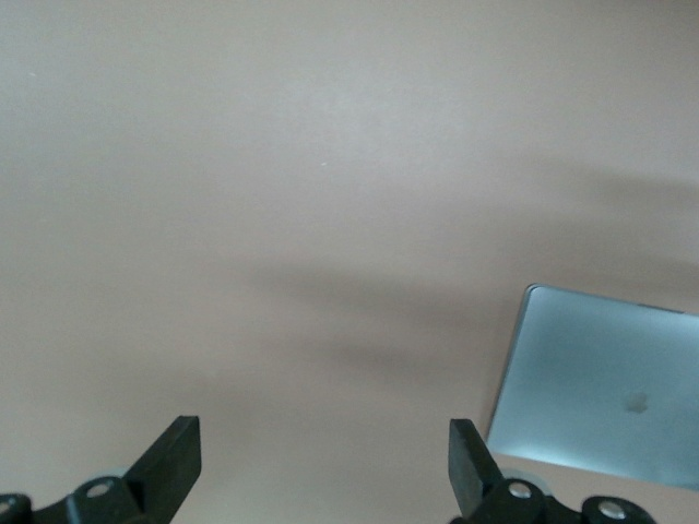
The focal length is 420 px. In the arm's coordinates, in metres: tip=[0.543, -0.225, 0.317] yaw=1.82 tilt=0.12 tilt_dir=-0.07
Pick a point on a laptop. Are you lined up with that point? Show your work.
Laptop: pixel (601, 388)
Going straight down, the gripper lands at: (354, 263)
Gap right in the image ≈ 0.284 m
Gap up in the image ≈ -0.149 m
Image right, in the arm's axes = (cos(yaw), sin(yaw)) = (cos(1.82), sin(1.82)) = (-0.247, 0.969)
Image up, in the arm's axes = (-sin(yaw), cos(yaw)) = (-0.969, -0.247)
Move = gap right * image right + gap up * image up = 0.284 * (-0.247, 0.969) + (-0.149) * (-0.969, -0.247) = (0.074, 0.312) m
Target = tip + move = (0.543, -0.225) + (0.074, 0.312) = (0.617, 0.087) m
Length of the move = sqrt(0.074^2 + 0.312^2) = 0.321 m
Lined up (within 0.02 m)? 0.321 >= 0.02, so no
